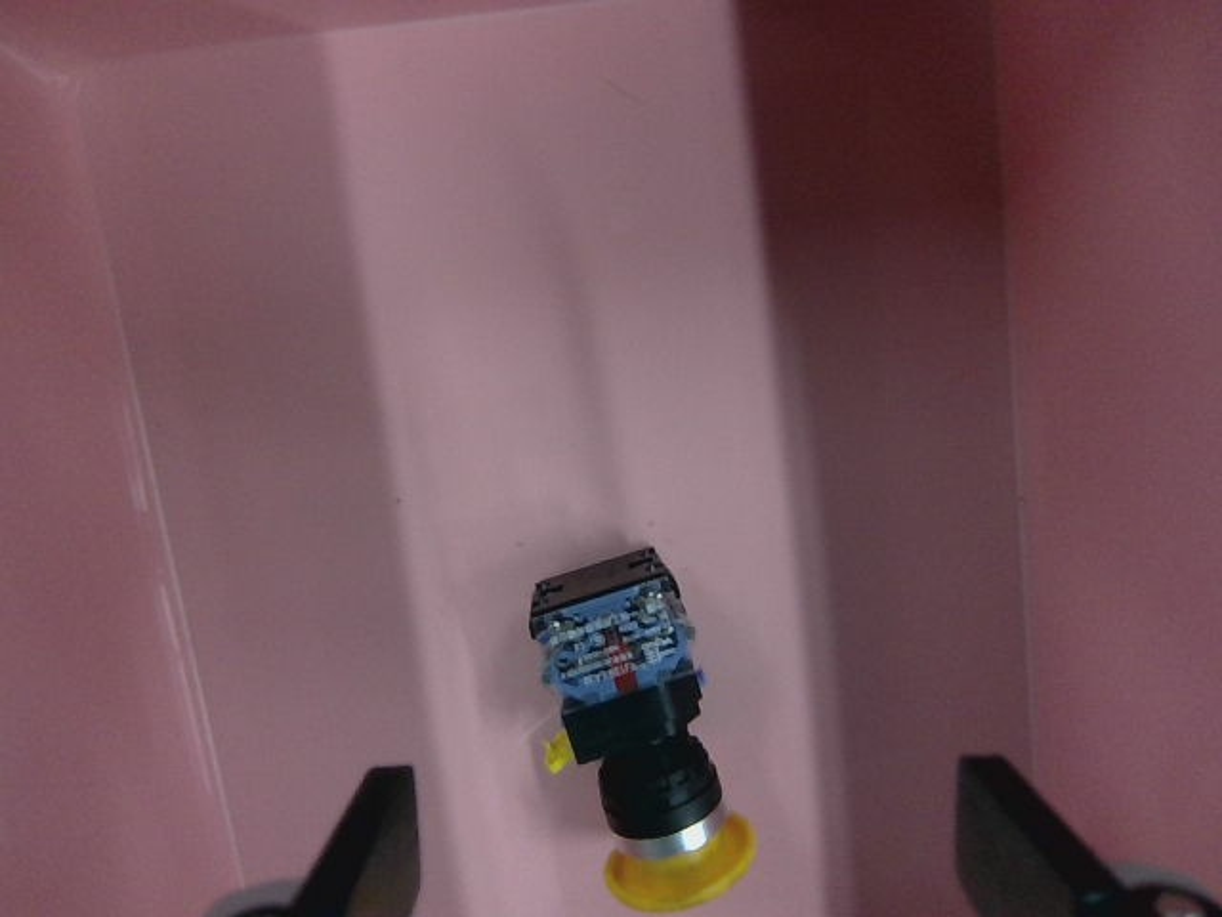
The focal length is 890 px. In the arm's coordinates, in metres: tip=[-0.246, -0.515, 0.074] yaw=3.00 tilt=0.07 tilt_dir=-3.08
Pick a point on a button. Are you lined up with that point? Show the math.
Button: at (631, 736)
Going straight down, the gripper lands at: (655, 696)
Error right in the picture ≈ -0.006 m
Error up in the picture ≈ -0.010 m
Picture right, in the arm's axes = (cos(yaw), sin(yaw)) = (cos(3.00), sin(3.00)) = (-0.990, 0.141)
Picture up, in the arm's axes = (-sin(yaw), cos(yaw)) = (-0.141, -0.990)
Move = error right · picture right + error up · picture up = -0.006 · (-0.990, 0.141) + (-0.010) · (-0.141, -0.990) = (0.007, 0.009) m
Goal = tip + move = (-0.246, -0.515) + (0.007, 0.009) = (-0.239, -0.506) m
Length of the move = √(0.007² + 0.009²) = 0.011 m
Lined up (within 0.02 m)? 0.011 < 0.02, so yes
